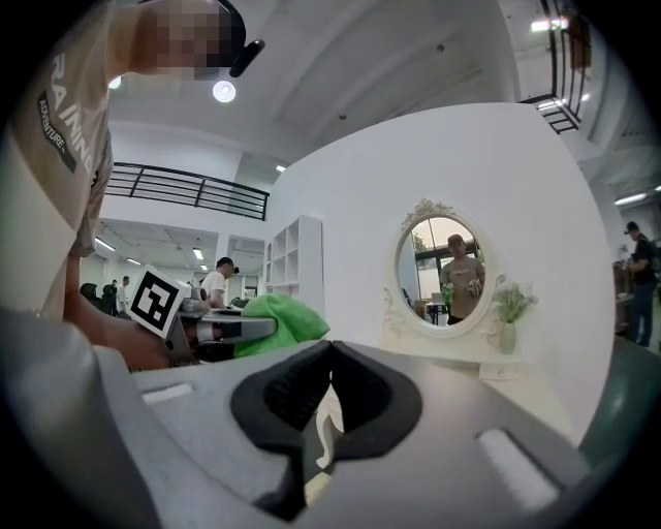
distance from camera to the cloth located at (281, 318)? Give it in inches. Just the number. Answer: 8.9
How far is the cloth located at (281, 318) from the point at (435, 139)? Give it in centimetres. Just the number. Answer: 127.7
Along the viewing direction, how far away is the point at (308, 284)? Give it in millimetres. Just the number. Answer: 1388
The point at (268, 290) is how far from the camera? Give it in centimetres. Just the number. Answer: 200.4
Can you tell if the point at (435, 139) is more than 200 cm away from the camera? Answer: No
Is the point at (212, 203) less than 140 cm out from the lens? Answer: No
